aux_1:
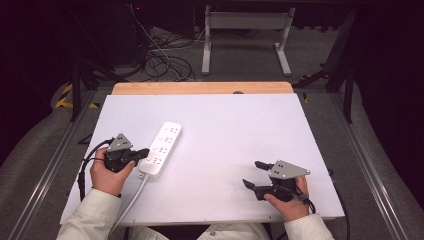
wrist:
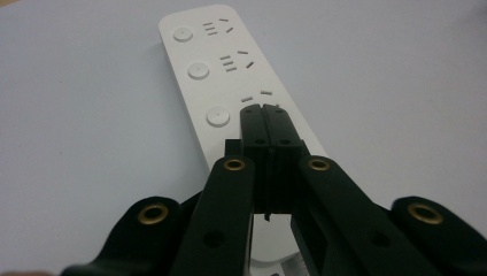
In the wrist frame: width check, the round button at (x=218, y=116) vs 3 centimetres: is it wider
Nope
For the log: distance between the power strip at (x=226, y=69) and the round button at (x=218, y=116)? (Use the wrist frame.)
Roughly 4.3 centimetres in a straight line.
